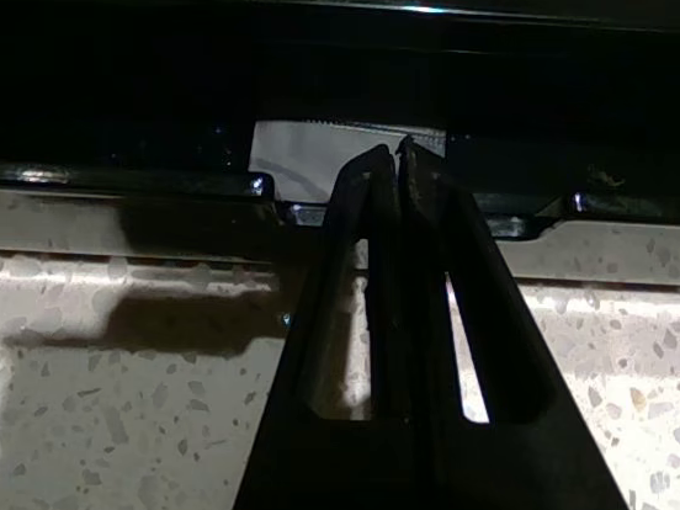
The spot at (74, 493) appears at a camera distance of 15.7 cm.
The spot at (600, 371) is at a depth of 16.9 cm.
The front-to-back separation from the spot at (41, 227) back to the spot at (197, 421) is 2.6 cm.
